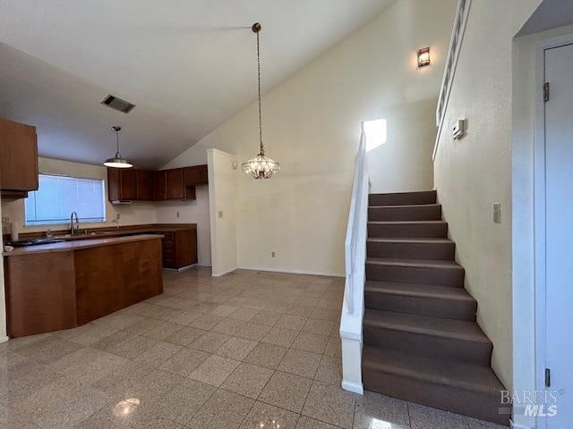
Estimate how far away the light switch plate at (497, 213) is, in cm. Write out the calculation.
Edges: (496, 203), (496, 223)
Actual size ≈ 13.2 cm
Size in the image = 223 - 203 = 20 px
Focal length ≈ 230 px
Distance = focal length · actual size / size in the image = 230 · 13.2 / 20 = 151.8 cm
